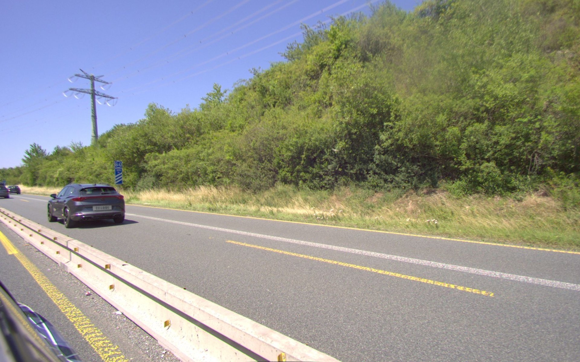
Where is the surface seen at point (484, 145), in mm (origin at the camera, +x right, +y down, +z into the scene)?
(7124, -1208, 10769)

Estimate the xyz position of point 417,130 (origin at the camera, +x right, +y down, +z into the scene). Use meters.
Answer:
(5.07, -1.85, 11.58)

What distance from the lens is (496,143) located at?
10704mm

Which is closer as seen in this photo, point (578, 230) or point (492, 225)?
point (578, 230)

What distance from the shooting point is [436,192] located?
1155cm

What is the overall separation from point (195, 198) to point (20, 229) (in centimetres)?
1132

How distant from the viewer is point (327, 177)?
14599 mm

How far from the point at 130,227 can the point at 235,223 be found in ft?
12.0

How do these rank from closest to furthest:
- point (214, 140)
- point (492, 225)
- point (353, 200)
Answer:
point (492, 225) → point (353, 200) → point (214, 140)

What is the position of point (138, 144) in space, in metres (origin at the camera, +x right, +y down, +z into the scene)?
(-14.04, -3.30, 28.69)

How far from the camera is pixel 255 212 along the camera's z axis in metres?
14.1

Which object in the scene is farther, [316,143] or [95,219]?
[316,143]

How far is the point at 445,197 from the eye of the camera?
11087 mm

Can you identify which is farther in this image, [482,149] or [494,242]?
[482,149]

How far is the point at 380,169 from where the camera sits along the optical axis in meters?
13.0

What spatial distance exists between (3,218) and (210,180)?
440 inches

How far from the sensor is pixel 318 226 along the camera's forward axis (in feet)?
33.4

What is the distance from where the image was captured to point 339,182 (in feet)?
47.0

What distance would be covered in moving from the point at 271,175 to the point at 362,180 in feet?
19.2

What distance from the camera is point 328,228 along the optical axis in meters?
9.51

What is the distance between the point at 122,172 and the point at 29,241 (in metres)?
23.4

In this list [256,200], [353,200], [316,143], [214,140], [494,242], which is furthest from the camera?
[214,140]

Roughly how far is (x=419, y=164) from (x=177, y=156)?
18771mm
